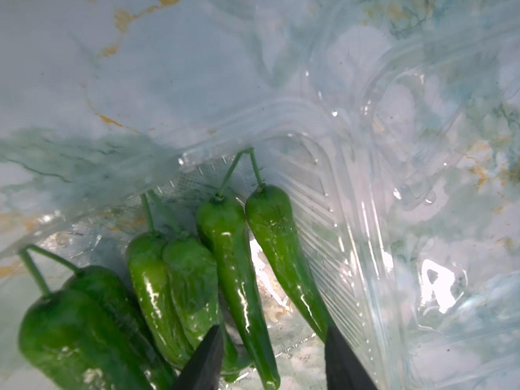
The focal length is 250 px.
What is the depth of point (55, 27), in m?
0.09
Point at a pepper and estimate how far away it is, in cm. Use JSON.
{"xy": [270, 219], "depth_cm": 11.8}
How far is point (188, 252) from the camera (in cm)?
11.0
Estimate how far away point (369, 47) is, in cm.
12.5
